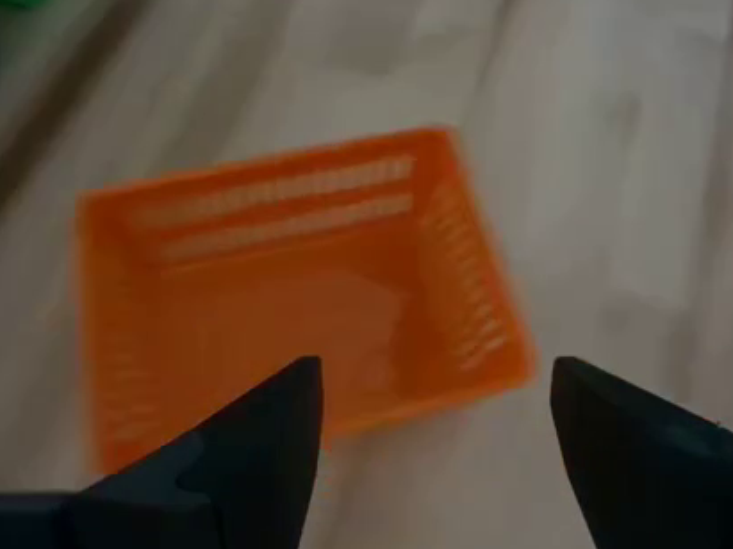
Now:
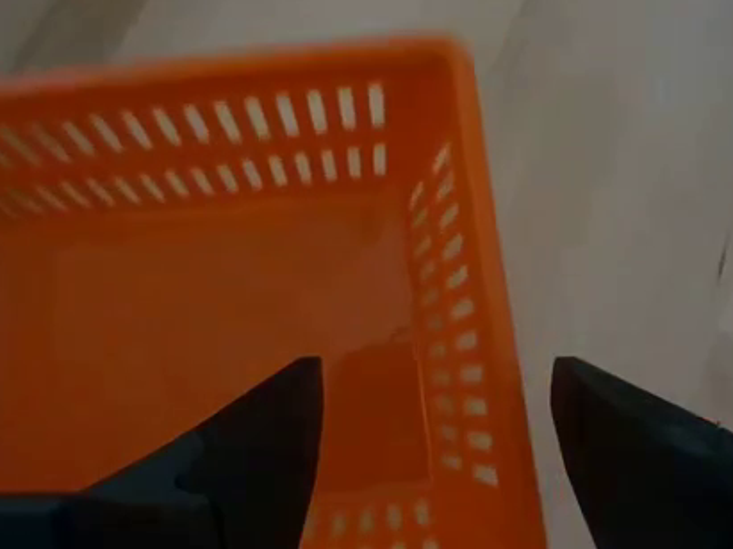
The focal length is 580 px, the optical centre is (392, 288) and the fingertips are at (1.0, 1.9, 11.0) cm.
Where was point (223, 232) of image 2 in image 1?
[310, 260]
